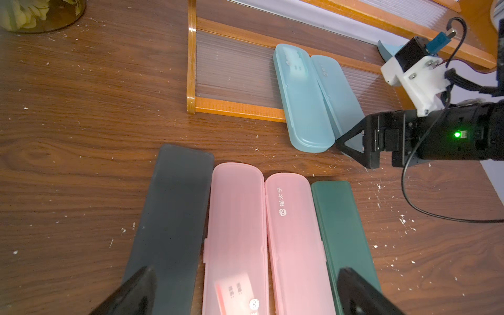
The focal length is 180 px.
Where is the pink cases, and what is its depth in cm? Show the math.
Location: (234, 218)
Edge pixels: (206, 238), (267, 238)
Span in pixels = 267 − 206 = 61 px
Real span ≈ 7.5 cm
Depth = focal length × real span ÷ span in pixels = 180 × 7.5 ÷ 61 = 22.1 cm
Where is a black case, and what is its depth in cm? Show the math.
Location: (175, 218)
Edge pixels: (138, 225), (203, 237)
Span in pixels = √((203 − 138)² + (237 − 225)²) = 66 px
Real span ≈ 6.9 cm
Depth = focal length × real span ÷ span in pixels = 180 × 6.9 ÷ 66 = 18.8 cm
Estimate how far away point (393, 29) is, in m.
0.235
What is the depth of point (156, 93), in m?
0.277
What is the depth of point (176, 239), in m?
0.191
